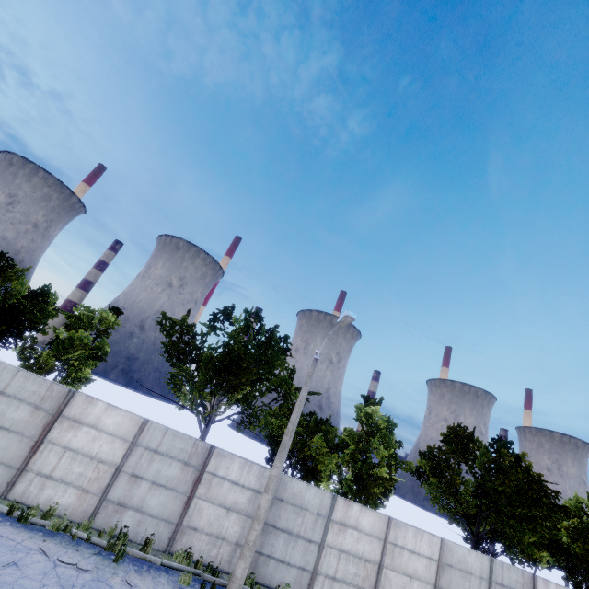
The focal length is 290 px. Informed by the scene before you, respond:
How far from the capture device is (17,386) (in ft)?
35.3

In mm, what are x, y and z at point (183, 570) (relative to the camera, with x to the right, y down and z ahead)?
(-3798, 9440, 10086)

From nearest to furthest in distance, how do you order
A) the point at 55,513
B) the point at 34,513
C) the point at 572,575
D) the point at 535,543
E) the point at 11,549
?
the point at 11,549
the point at 34,513
the point at 55,513
the point at 535,543
the point at 572,575

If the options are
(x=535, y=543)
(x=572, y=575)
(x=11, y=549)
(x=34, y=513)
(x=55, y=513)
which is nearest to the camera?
(x=11, y=549)

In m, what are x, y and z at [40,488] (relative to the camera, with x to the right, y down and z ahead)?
(-8.84, 6.73, 10.23)

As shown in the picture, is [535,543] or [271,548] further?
[535,543]

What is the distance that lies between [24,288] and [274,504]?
56.7 feet

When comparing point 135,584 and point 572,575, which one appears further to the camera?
point 572,575

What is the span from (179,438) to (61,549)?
14.0 ft

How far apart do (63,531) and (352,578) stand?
36.2 ft

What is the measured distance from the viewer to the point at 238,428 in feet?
51.4

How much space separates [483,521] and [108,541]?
24.0 meters

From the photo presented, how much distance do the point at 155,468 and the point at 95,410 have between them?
321 centimetres

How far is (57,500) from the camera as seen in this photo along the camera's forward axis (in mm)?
10273

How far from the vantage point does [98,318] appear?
57.7 feet

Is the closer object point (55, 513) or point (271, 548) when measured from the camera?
point (55, 513)

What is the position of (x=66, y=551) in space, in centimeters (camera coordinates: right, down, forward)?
(-673, 760, 870)

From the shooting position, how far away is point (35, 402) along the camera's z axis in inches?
425

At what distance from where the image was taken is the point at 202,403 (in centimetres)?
1673

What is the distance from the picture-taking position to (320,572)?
1194 cm

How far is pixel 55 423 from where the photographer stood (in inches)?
428

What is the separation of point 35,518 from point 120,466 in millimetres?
2478

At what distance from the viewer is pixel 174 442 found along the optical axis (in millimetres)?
11812
